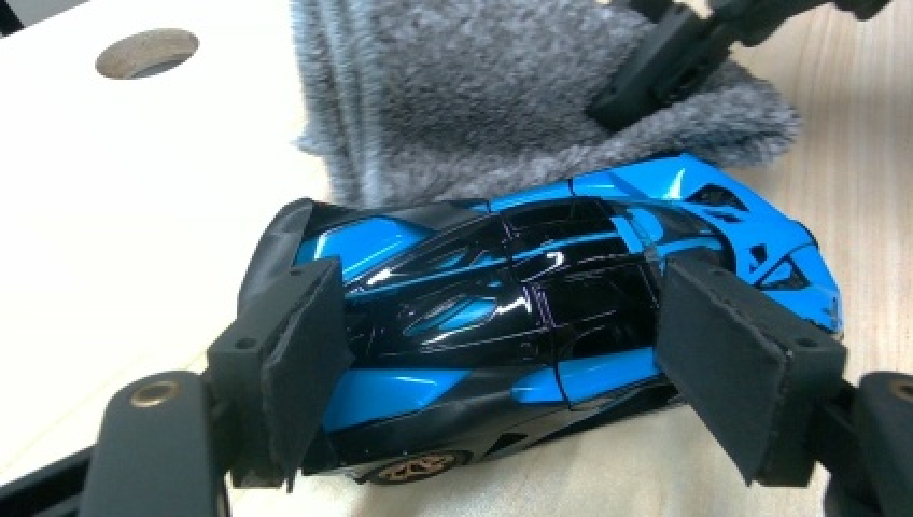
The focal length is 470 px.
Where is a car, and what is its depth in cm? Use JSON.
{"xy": [502, 285], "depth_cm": 10.0}
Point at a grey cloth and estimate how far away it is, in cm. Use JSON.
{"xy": [451, 85], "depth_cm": 13.2}
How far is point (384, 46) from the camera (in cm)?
12.3
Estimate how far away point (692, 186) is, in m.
0.120
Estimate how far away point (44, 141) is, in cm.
19.5
